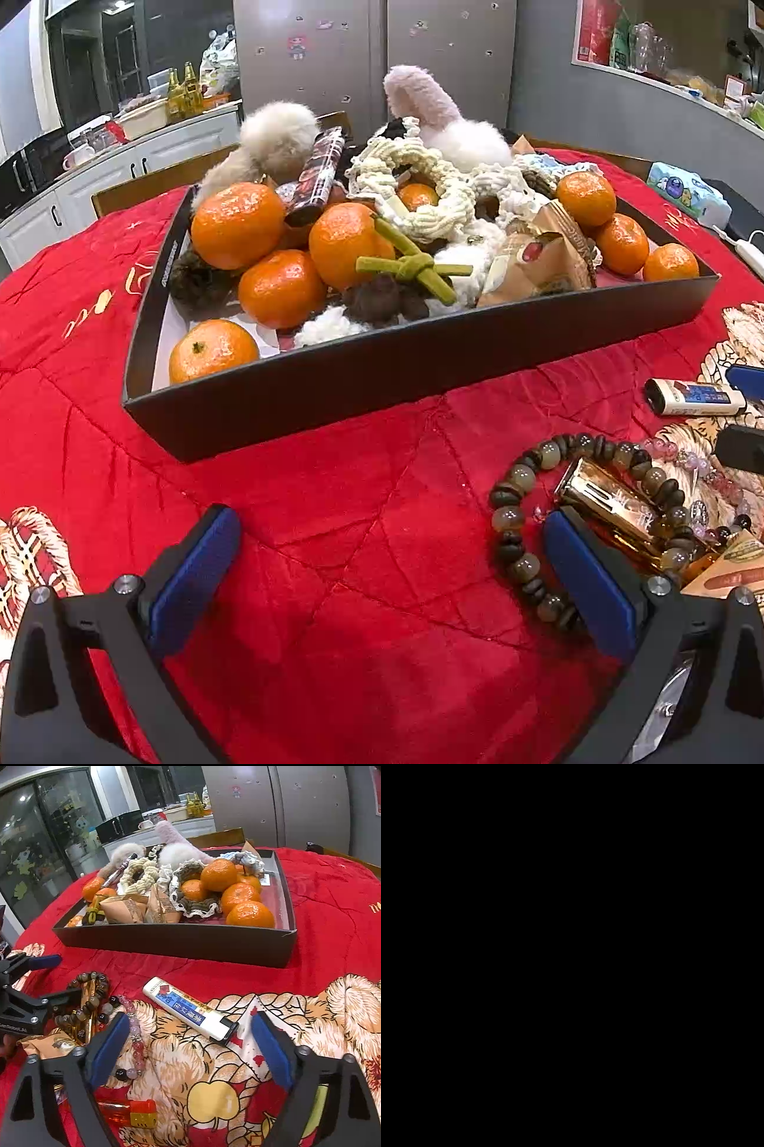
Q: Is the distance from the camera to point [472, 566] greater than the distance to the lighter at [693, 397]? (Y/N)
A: N
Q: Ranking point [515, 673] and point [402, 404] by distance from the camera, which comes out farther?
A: point [402, 404]
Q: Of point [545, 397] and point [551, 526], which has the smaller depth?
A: point [551, 526]
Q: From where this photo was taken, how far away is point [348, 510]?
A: 11.0 cm
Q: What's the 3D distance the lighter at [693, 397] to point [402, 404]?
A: 14.0 cm
